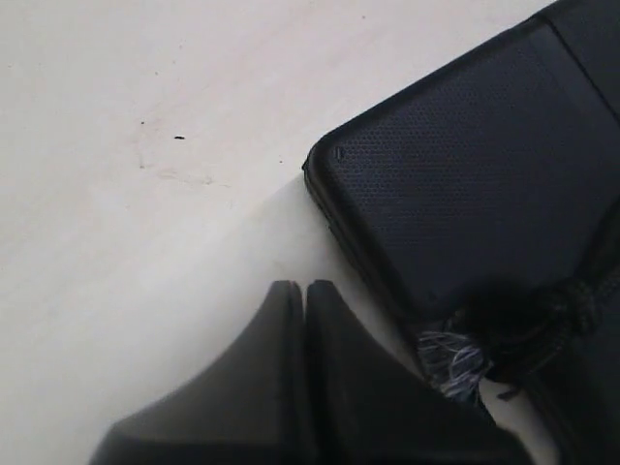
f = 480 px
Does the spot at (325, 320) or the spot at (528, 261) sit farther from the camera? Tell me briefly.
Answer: The spot at (528, 261) lies farther out.
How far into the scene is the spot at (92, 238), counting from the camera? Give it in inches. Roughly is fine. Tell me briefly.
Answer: Roughly 10 inches from the viewpoint.
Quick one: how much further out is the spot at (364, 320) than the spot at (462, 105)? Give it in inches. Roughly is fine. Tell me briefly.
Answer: 2 inches farther.
